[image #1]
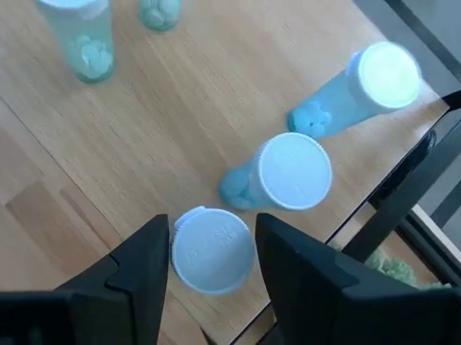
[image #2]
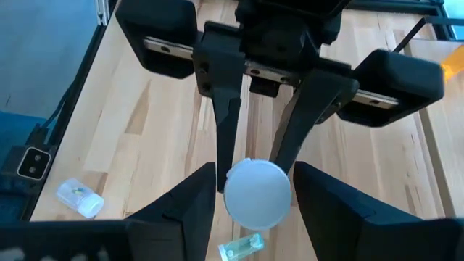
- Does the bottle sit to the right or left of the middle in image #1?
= right
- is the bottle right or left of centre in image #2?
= left
